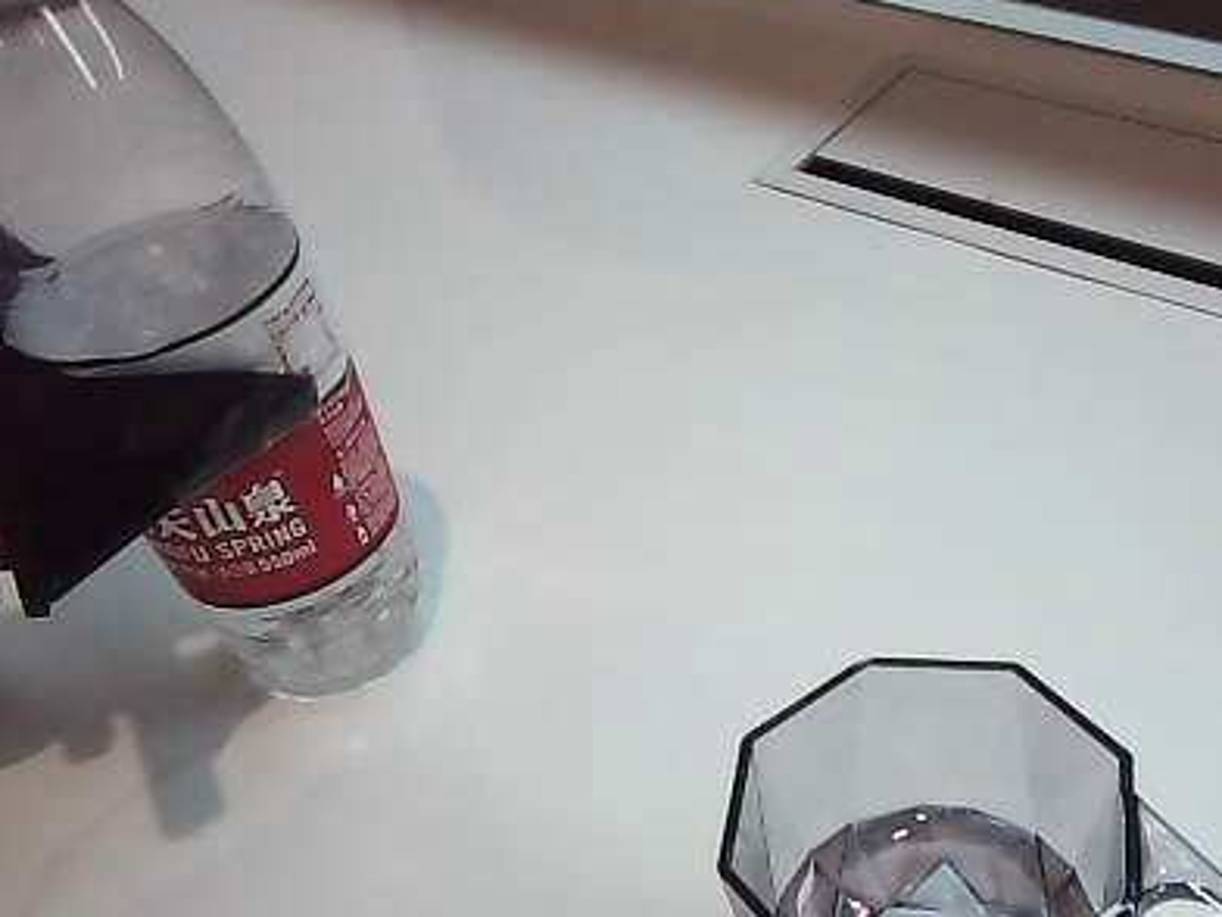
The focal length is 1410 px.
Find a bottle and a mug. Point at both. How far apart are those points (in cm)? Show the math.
Bottle: pixel (129, 235), depth ≈ 32.3 cm
Mug: pixel (952, 828), depth ≈ 33.3 cm
Gap in the image plane ≈ 23.2 cm
Depth gap = 33.3 - 32.3 = 1.0 cm
Straight-line distance = sqrt(gap in the image plane^2 + depth gap^2) = sqrt(23.2^2 + 1.0^2) = 23.2 cm
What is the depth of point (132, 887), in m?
0.404
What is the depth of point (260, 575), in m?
0.398
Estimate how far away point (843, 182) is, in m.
0.607
